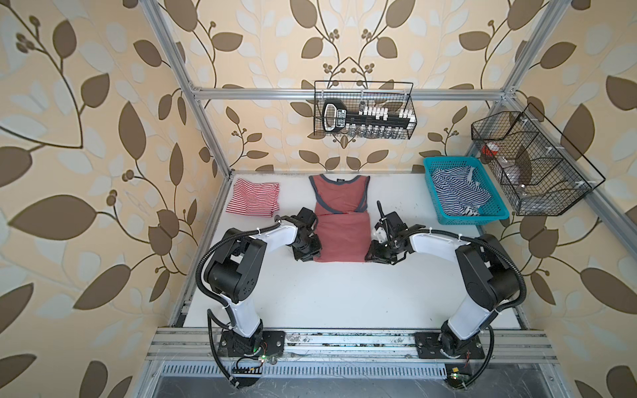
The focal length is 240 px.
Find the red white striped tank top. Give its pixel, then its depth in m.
(248, 198), 1.112 m
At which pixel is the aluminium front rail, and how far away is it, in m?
(302, 346), 0.764 m
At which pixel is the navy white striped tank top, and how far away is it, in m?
(459, 193), 1.106 m
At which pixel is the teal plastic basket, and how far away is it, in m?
(462, 193), 1.103 m
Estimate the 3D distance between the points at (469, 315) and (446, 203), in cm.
59.7
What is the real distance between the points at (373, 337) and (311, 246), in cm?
34.8
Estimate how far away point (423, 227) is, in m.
0.699
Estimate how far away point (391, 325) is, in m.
0.796
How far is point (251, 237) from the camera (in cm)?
53.3
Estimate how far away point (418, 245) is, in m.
0.664
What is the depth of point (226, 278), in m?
0.490
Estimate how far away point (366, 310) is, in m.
0.910
